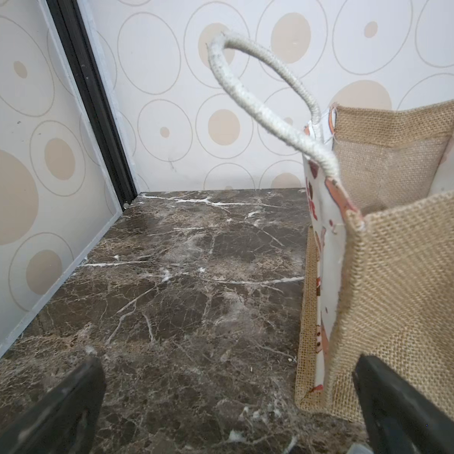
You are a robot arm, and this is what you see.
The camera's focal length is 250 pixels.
**What distance along the pointing axis separates the jaws from the marble at pixel (178, 300) in m?**
Around 0.149 metres.

**How far do the fingertips need to slide left or right to match up with the marble at pixel (178, 300) in m?**
Left: 0.055 metres.

